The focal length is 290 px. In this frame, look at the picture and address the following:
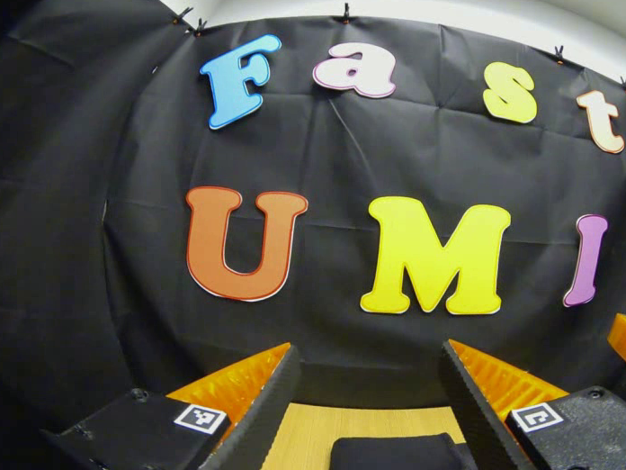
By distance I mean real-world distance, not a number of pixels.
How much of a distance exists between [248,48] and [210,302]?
0.783m

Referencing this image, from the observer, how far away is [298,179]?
2.056 feet

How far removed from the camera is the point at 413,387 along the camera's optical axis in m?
0.566

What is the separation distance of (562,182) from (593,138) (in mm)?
230

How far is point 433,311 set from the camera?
1.836 ft

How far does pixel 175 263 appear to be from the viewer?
2.217ft

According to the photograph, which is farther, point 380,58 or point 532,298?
point 380,58

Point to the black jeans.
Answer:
[399,466]

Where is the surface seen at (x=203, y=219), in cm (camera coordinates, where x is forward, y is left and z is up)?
(66.6, 26.8, 4.1)

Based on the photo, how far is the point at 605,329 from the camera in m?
0.461

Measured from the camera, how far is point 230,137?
0.653 m

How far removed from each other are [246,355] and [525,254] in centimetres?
71.0

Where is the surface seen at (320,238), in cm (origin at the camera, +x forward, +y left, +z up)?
(61.0, -1.6, -0.8)

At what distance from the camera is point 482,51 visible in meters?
0.544

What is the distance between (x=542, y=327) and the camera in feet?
1.659

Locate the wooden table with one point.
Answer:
[305,459]

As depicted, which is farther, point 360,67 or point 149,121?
point 149,121

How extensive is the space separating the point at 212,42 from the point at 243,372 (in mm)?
992

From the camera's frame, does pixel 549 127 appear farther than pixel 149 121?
No
